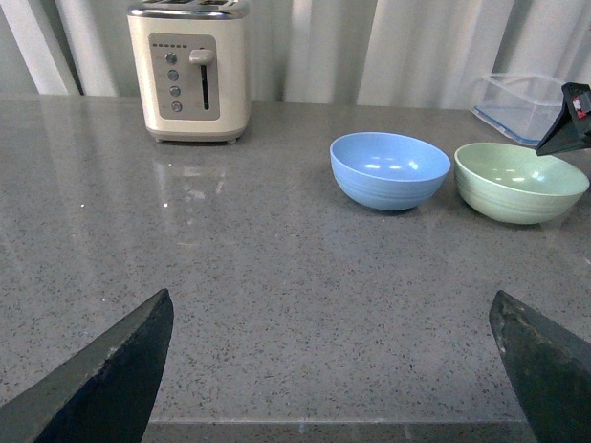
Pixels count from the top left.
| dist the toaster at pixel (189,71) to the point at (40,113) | 373 mm |
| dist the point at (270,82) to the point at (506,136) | 459 mm |
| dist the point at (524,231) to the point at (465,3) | 508 mm |
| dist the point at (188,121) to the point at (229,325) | 347 mm |
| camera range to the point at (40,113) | 680 mm |
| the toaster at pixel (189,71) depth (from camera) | 494 mm |
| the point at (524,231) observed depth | 415 mm |
